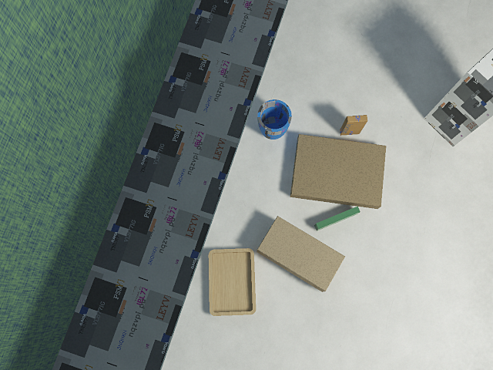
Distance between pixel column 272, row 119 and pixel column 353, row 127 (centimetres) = 13.5
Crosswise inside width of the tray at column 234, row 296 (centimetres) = 6.0
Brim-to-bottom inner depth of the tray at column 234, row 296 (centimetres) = 0.9
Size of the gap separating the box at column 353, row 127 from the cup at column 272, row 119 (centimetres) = 8.4
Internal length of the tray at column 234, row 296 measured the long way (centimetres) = 9.0
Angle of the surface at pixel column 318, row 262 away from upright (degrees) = 90
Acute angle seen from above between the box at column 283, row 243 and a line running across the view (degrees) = 31
